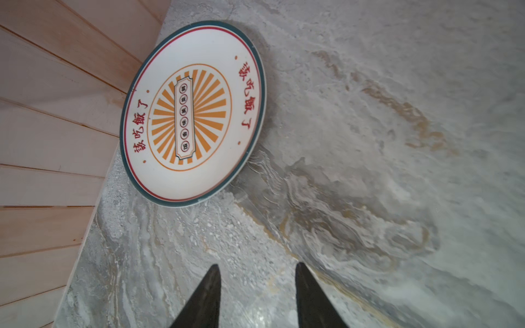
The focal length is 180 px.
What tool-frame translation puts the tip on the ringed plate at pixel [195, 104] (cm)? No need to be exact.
6 cm to the left, 6 cm up, 14 cm forward.

